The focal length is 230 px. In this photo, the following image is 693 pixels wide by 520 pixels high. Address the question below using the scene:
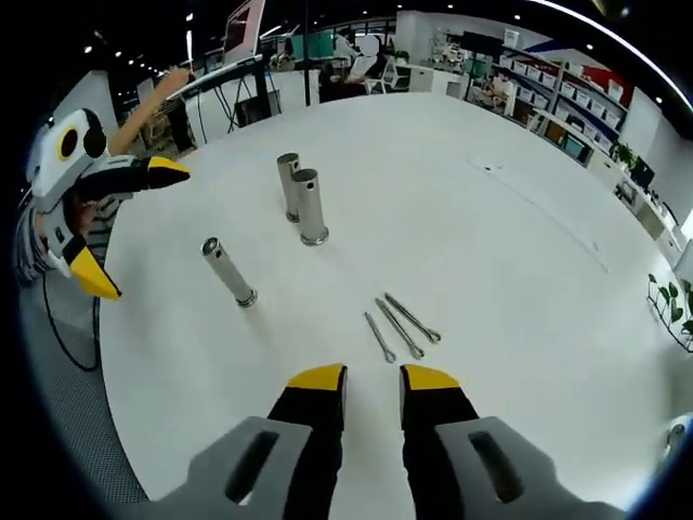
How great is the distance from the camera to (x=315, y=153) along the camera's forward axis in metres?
0.304

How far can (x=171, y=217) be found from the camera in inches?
8.93

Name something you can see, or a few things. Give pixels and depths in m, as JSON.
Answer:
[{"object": "cotter pins", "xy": [400, 326], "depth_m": 0.151}]

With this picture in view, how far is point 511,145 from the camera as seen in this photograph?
0.401 meters

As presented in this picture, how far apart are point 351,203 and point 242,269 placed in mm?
126

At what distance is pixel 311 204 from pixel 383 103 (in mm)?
542

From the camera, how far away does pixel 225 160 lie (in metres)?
0.309

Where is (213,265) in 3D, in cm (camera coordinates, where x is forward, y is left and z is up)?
(12.0, 8.9, -0.1)

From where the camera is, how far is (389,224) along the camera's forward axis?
0.212 m

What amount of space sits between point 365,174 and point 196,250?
0.697 ft

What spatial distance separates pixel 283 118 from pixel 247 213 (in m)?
0.359

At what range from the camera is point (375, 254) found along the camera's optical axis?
0.191m

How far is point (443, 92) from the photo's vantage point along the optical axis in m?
2.429

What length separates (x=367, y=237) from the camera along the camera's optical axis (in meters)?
0.202

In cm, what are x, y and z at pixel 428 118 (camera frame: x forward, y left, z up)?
(44.3, -16.1, 34.5)

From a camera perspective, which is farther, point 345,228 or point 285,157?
point 345,228

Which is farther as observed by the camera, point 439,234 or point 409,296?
point 439,234
